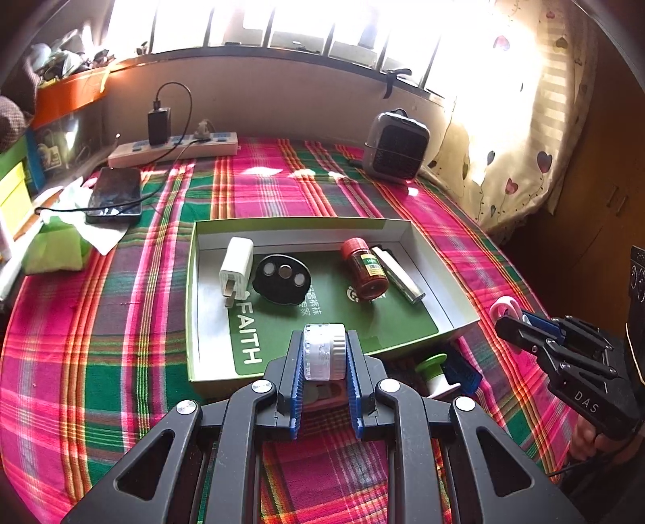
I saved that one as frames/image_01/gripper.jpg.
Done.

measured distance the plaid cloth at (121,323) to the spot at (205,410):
6.1 inches.
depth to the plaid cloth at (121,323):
6.0 inches.
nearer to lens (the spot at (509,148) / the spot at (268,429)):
The spot at (268,429).
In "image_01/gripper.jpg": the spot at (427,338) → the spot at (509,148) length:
27.0 inches.
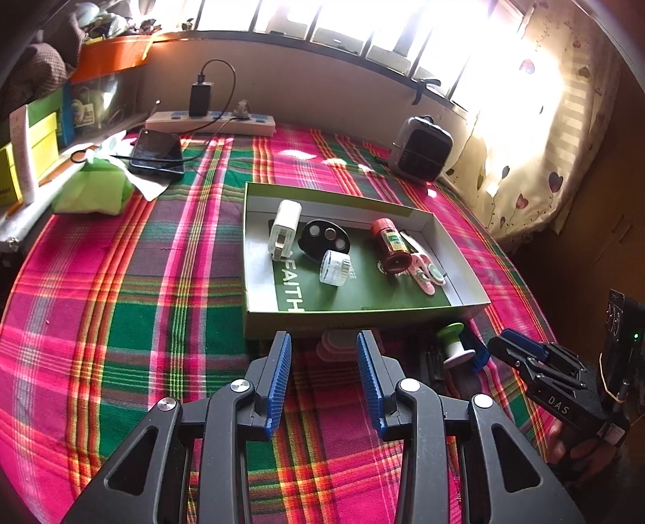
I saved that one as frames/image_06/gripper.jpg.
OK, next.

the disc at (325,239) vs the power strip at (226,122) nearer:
The disc.
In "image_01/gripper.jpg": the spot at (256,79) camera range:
16.3 inches.
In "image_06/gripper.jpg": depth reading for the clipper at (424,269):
9.6 inches.
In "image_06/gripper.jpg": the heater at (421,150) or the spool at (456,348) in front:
The spool.
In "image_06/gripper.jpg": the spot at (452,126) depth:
22.6 inches.
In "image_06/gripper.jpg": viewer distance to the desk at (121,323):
5.2 inches.
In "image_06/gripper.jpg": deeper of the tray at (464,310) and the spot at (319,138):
The spot at (319,138).
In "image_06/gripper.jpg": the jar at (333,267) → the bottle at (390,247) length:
2.8 inches.
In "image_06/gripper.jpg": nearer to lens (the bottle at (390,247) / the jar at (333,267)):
The jar.
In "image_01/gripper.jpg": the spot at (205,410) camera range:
2.6 inches.
